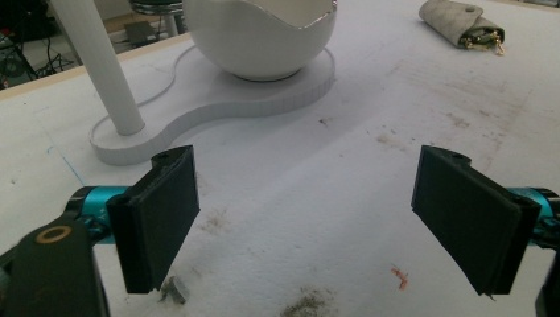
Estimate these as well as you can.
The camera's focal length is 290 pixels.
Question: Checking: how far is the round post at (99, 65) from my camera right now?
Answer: 177 mm.

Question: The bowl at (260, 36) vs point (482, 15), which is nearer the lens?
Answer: The bowl at (260, 36).

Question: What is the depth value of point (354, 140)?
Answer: 224 mm.

